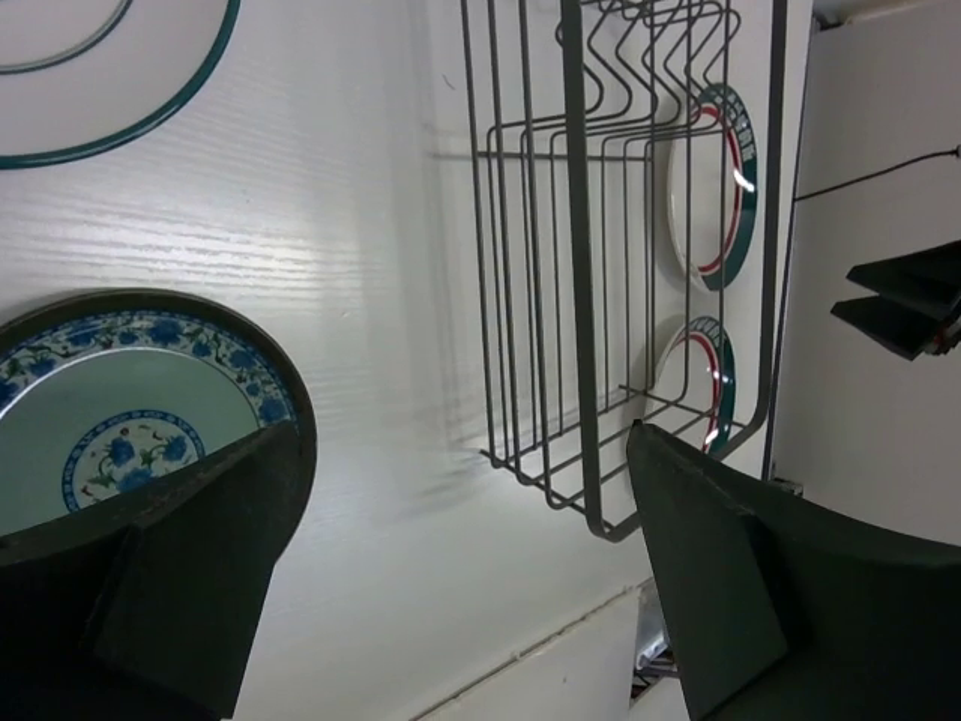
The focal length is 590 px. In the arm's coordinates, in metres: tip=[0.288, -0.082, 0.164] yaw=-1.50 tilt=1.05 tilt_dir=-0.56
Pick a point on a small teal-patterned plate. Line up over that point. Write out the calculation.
Small teal-patterned plate: at (117, 397)
Going straight down, the gripper lands at: (214, 383)
Gap right in the picture ≈ -0.038 m
Gap up in the picture ≈ -0.002 m
Picture right, in the arm's axes = (cos(yaw), sin(yaw)) = (cos(-1.50), sin(-1.50)) = (0.071, -0.997)
Picture up, in the arm's axes = (-sin(yaw), cos(yaw)) = (0.997, 0.071)
Move = gap right × picture right + gap up × picture up = -0.038 × (0.071, -0.997) + (-0.002) × (0.997, 0.071) = (-0.005, 0.038) m
Target = tip + move = (0.288, -0.082) + (-0.005, 0.038) = (0.283, -0.044) m
Distance to move = √((-0.005)² + 0.038²) = 0.038 m
Lined up already (within 0.02 m)? 0.038 ≥ 0.02, so no
